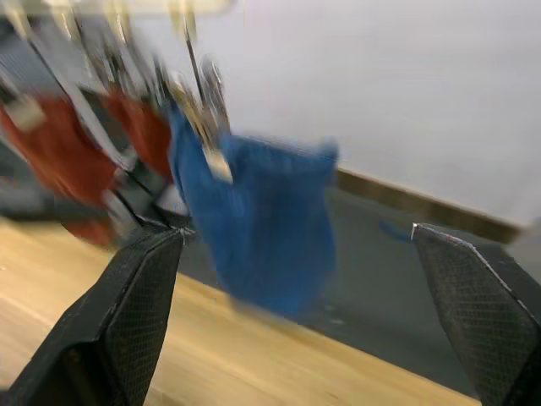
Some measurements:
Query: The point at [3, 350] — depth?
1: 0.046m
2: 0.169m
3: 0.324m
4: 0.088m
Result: 3
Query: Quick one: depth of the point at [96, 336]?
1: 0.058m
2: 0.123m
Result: 1
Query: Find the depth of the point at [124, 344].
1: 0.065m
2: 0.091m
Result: 1
